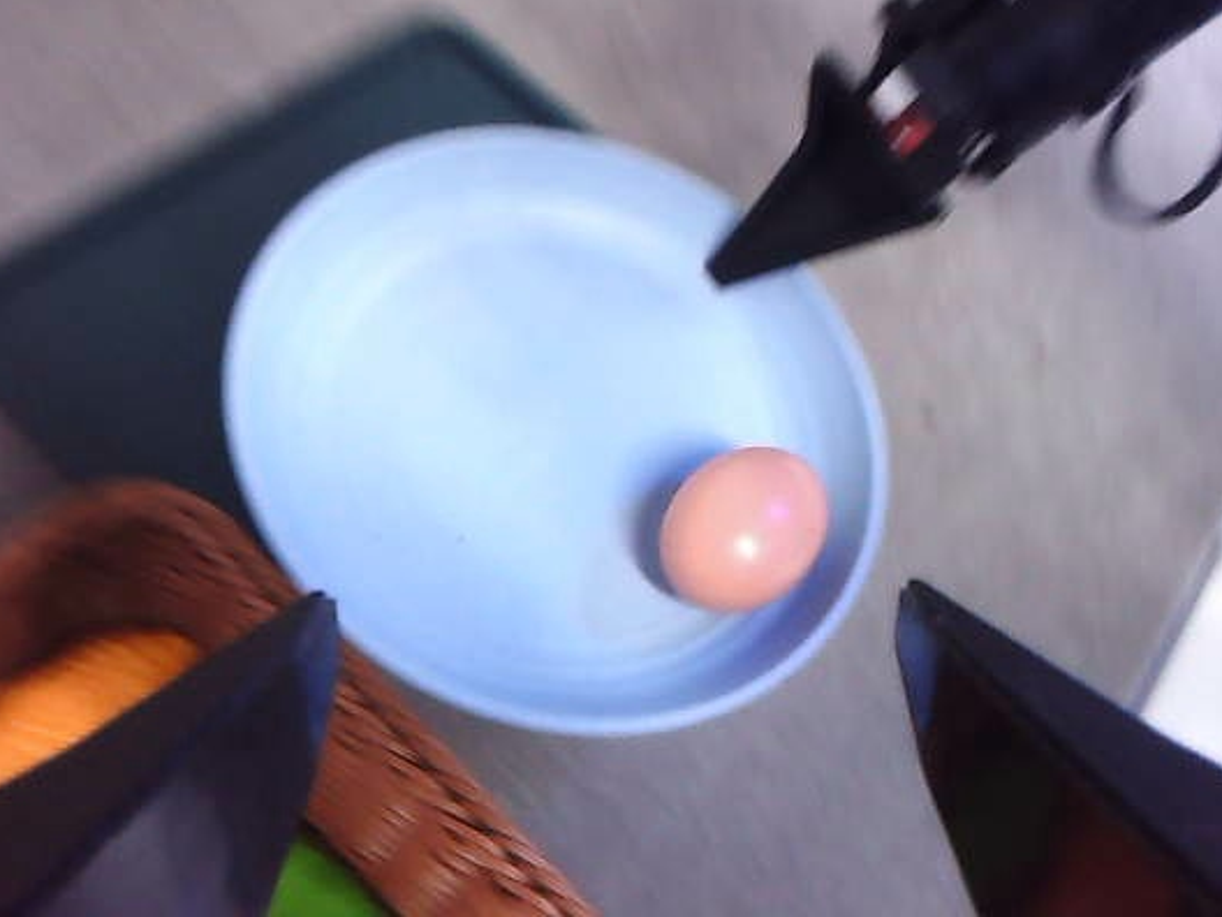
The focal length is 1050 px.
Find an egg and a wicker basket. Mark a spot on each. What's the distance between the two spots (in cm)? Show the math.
Egg: pixel (746, 522), depth ≈ 30.9 cm
Wicker basket: pixel (133, 552), depth ≈ 31.9 cm
Gap in the image plane ≈ 18.4 cm
Depth gap = 31.9 - 30.9 = 1.0 cm
Total distance = √(gap in the image plane² + depth gap²) = √(18.4² + 1.0²) = 18.4 cm
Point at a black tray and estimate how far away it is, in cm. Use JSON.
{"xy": [91, 332], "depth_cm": 40.1}
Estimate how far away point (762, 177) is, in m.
0.531
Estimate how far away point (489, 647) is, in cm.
31.0
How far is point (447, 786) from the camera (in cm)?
29.4
